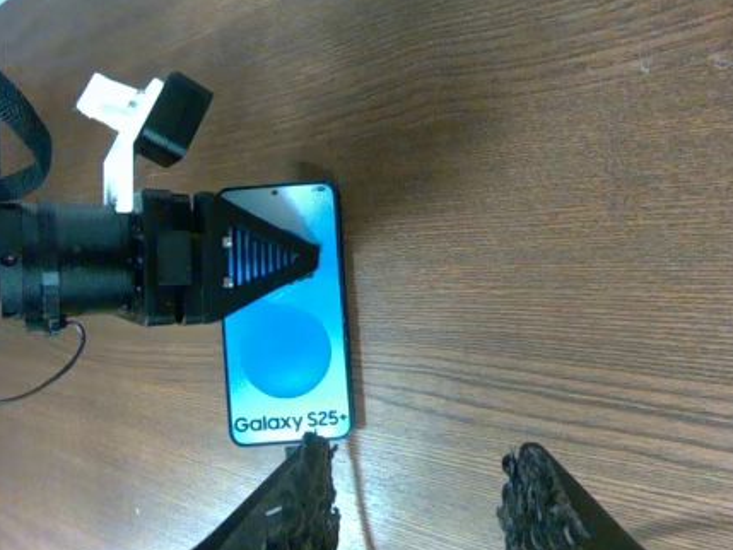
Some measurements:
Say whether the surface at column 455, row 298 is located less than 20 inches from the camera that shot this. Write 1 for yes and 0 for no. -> 1
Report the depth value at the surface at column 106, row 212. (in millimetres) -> Depth: 287 millimetres.
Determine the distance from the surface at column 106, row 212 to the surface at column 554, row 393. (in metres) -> It comes to 0.236 metres.
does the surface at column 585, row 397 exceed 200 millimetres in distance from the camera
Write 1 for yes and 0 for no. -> 1
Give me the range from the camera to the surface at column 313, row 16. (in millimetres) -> The camera is 364 millimetres from the surface at column 313, row 16.
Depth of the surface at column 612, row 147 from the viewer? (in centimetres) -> Maybe 23.9 centimetres.
